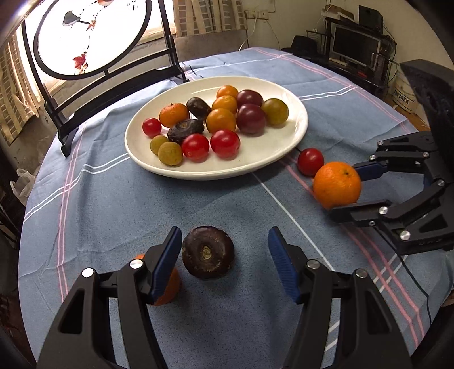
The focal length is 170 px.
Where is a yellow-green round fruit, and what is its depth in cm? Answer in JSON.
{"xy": [275, 108], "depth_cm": 19.7}
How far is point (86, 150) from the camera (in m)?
0.260
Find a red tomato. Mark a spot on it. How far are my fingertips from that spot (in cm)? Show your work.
Where the fingertips would meet: at (224, 232), depth ≈ 13.1 cm
Red tomato: at (226, 142), depth ≈ 17.6 cm
Forward = object depth - fingertip depth = 17.6 - 13.1 = 4.5 cm
Right of the fingertips ≈ 0.2 cm
Down from the fingertips ≈ -8.0 cm
Total distance = sqrt(forward^2 + right^2 + down^2) = sqrt(4.5^2 + 0.2^2 + (-8.0)^2) = 9.2 cm
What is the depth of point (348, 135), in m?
0.209
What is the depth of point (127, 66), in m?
0.290
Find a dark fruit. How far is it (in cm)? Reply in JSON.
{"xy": [207, 250], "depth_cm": 12.2}
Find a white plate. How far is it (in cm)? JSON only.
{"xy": [259, 151], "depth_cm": 19.4}
